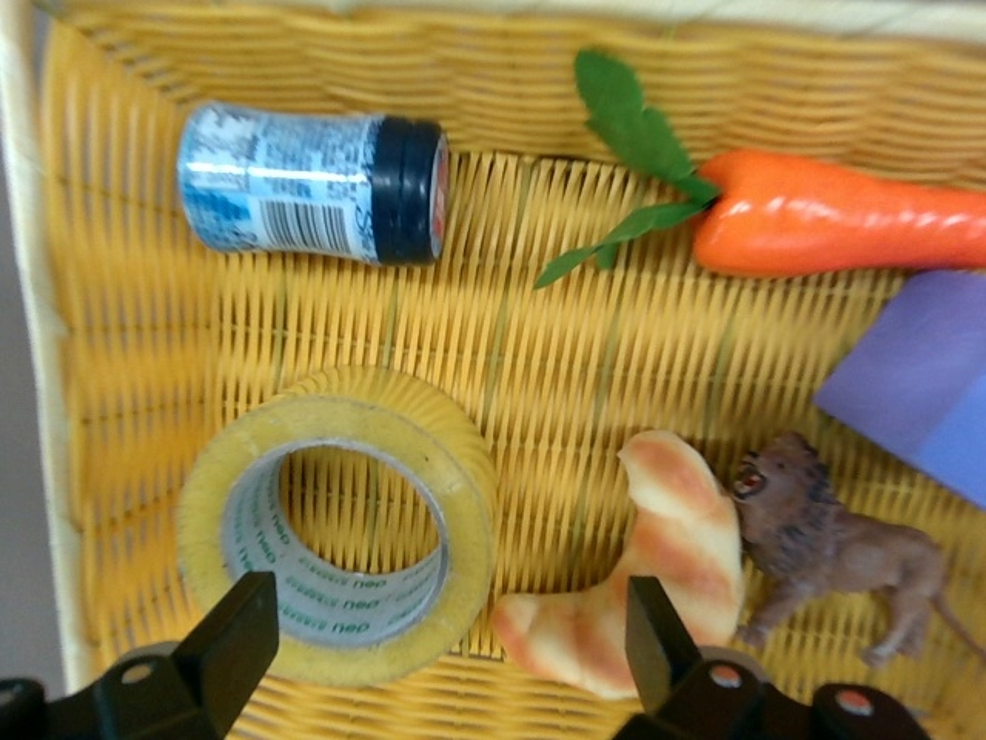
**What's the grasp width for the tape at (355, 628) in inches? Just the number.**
4.3

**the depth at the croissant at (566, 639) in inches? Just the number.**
9.3

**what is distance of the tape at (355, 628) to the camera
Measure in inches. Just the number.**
8.9

